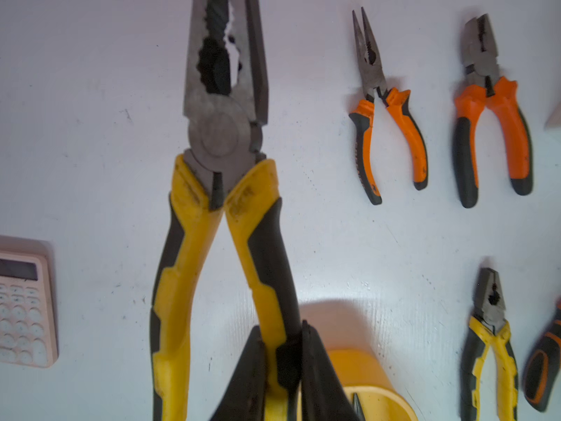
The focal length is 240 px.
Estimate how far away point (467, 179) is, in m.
0.23
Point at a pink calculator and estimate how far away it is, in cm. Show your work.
Position in the image: (12, 284)
Edge pixels: (8, 251), (20, 364)
Span in the image = √((20 − 8)² + (364 − 251)²) = 114 px
Actual span ≈ 14.1 cm
Depth = focal length × actual span ÷ span in the image = 240 × 14.1 ÷ 114 = 29.7 cm
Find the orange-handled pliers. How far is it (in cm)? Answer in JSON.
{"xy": [489, 91], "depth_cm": 21.8}
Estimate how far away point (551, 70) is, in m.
0.22
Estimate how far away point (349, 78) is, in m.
0.23
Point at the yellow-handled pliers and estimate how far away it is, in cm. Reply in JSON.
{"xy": [489, 332], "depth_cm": 24.5}
